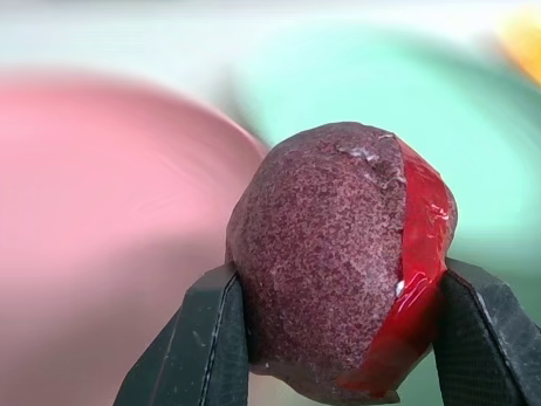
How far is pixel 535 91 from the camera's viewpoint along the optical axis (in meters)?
0.310

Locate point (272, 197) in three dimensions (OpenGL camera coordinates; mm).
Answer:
(0, 1, -91)

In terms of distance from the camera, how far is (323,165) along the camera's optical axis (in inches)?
3.55

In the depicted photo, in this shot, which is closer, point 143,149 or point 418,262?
point 418,262

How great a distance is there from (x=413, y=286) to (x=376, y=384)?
2.0cm

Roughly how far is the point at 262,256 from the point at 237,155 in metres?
0.147

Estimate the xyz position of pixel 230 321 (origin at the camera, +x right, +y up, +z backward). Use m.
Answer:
(-0.007, -0.021, -0.079)

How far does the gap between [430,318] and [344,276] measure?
20 millimetres

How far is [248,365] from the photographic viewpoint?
0.089 meters

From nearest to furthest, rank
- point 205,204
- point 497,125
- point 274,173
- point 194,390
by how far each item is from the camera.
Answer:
1. point 194,390
2. point 274,173
3. point 205,204
4. point 497,125

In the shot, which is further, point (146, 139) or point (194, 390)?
point (146, 139)

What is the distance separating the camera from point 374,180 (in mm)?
87

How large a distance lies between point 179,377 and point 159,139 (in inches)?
7.40

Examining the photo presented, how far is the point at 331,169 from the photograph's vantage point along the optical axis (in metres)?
0.089

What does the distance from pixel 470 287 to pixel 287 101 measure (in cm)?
20.3

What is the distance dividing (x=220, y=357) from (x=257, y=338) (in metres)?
0.017

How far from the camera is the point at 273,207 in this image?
8.9cm

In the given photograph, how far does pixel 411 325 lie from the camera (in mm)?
81

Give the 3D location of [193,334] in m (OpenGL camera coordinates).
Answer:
(-0.012, -0.020, -0.071)

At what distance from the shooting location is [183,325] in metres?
0.073

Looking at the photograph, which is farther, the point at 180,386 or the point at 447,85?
the point at 447,85

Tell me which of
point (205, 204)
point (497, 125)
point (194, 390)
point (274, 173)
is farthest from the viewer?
point (497, 125)

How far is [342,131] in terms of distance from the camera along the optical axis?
9.8cm
